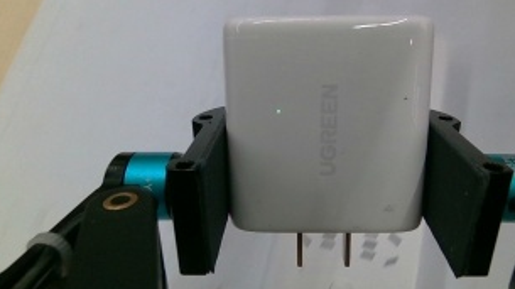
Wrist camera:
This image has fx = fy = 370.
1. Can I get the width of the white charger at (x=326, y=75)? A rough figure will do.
5 cm
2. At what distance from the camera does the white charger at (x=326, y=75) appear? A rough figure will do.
9 cm
